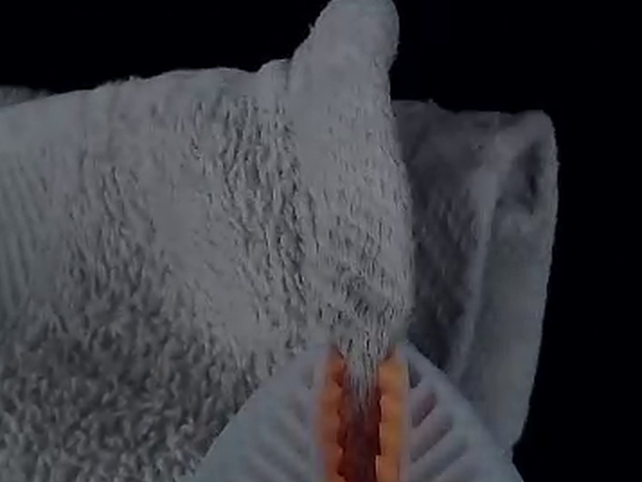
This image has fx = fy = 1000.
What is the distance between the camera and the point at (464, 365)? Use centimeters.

about 14.0 cm

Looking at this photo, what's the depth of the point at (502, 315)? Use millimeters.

about 141 mm

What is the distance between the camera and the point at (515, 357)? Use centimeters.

about 14.0 cm

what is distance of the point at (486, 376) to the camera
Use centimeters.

about 14.0 cm

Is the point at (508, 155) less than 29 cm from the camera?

yes

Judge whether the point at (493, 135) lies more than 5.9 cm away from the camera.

yes

